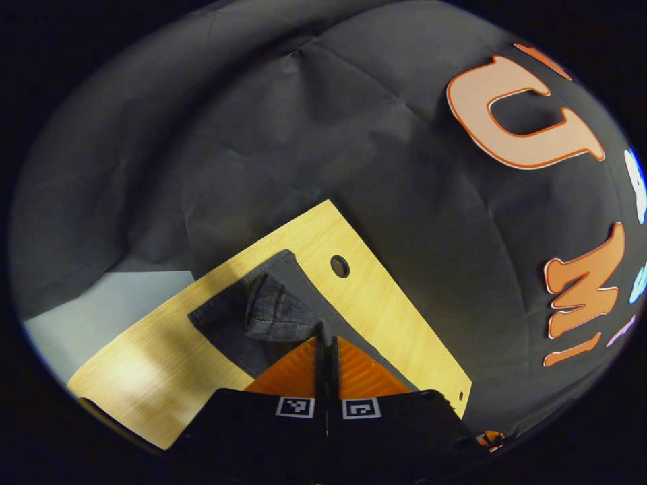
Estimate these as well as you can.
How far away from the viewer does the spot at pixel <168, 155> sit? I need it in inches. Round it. 16 in
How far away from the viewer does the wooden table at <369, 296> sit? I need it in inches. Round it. 19 in
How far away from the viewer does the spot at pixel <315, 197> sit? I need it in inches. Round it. 24 in
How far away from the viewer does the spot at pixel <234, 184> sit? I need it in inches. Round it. 22 in
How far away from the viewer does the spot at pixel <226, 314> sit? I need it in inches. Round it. 10 in
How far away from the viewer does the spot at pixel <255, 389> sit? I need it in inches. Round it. 3 in
